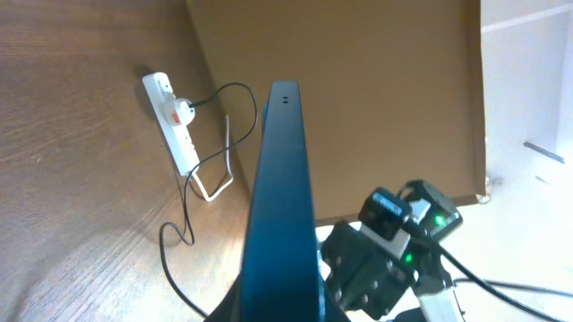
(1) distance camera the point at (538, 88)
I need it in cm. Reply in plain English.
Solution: The point at (538, 88) sits 249.5 cm from the camera.
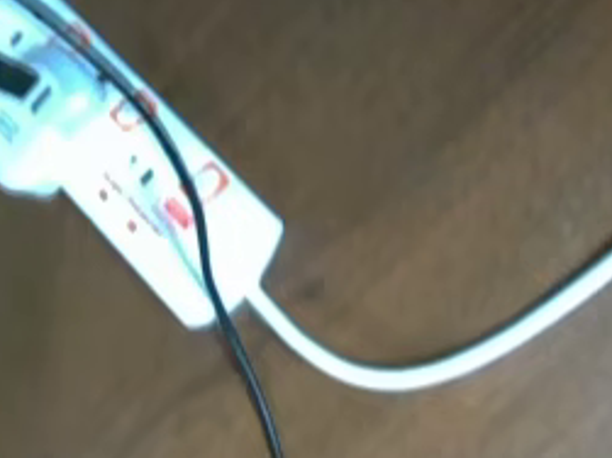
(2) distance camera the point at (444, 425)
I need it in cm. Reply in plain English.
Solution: The point at (444, 425) sits 36.5 cm from the camera.
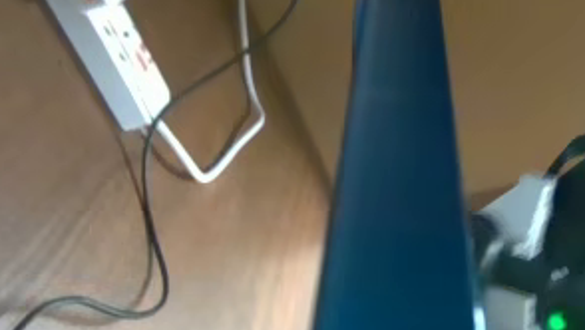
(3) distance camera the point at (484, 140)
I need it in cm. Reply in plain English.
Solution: The point at (484, 140) sits 95.2 cm from the camera.
